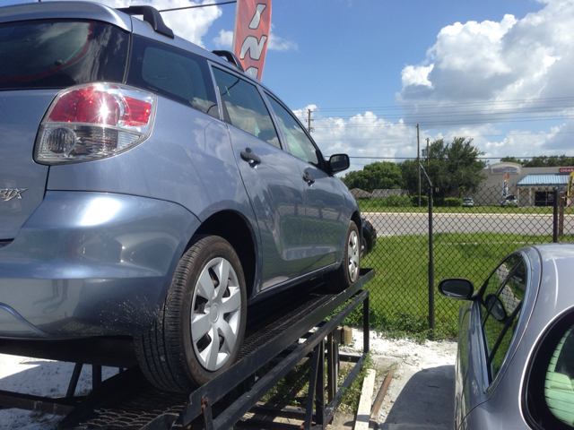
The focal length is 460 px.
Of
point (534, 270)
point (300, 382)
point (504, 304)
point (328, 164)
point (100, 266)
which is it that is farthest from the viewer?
point (300, 382)

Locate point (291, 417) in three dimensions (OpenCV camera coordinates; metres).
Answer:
(0.03, 1.67, 3.83)

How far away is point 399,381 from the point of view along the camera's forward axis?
490 cm

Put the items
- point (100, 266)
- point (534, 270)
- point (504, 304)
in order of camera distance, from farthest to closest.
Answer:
1. point (504, 304)
2. point (534, 270)
3. point (100, 266)

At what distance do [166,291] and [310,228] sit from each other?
1.63 m

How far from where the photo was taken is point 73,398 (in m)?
2.31

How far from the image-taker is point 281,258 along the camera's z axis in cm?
276

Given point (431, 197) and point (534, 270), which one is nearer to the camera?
point (534, 270)

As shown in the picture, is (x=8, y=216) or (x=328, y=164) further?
(x=328, y=164)

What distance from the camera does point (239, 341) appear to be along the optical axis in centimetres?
223

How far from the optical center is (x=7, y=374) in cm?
486

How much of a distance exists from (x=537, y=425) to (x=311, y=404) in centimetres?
197

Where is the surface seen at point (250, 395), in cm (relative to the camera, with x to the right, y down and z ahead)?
(-18, 88, 227)

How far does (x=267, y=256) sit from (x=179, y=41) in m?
1.22

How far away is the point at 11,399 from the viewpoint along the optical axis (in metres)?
2.20

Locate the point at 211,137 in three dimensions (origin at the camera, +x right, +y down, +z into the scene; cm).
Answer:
(-35, -36, 217)

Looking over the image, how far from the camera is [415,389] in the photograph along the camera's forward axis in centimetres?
471

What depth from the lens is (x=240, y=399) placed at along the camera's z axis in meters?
2.21

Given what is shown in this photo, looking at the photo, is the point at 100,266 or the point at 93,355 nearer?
the point at 100,266

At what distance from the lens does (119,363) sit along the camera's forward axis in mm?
2096

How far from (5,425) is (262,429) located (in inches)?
85.8

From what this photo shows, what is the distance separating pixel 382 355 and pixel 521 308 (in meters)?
3.99

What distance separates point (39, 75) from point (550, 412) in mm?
2189
